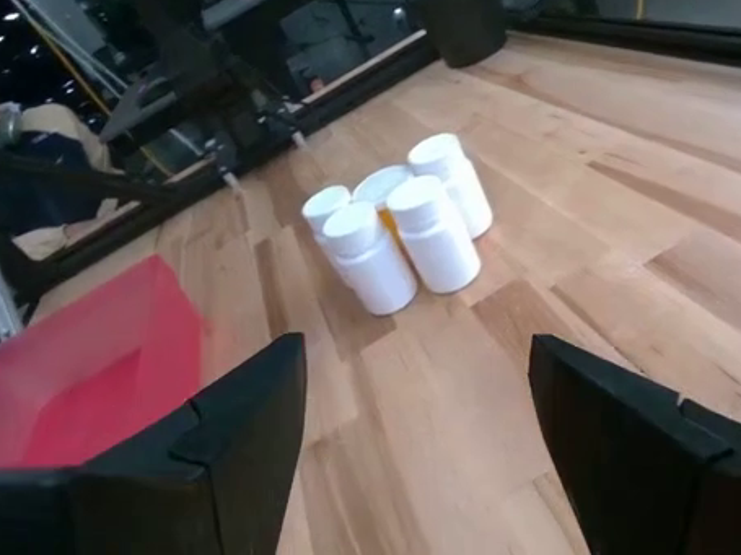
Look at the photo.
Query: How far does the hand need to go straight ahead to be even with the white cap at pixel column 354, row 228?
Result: Along the gripper's pointing direction, the white cap at pixel column 354, row 228 lies ahead of the fingertips by 21.6 cm.
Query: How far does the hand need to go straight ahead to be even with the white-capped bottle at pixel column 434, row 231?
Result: Along the gripper's pointing direction, the white-capped bottle at pixel column 434, row 231 lies ahead of the fingertips by 20.9 cm.
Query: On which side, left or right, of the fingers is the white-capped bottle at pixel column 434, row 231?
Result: With respect to the fingers, the white-capped bottle at pixel column 434, row 231 is located on the right.
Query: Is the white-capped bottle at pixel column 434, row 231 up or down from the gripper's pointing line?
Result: In the end effector's frame, pointing straight at the white-capped bottle at pixel column 434, row 231 requires the gripper to move down.
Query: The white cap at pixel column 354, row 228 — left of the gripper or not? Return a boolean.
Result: True
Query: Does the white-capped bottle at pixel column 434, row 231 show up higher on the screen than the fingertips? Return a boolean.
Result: True.
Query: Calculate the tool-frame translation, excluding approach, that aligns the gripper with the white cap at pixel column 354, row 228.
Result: To line the gripper up with the white cap at pixel column 354, row 228 in its own frame, it should move 2.5 cm to the left and 3.8 cm down.
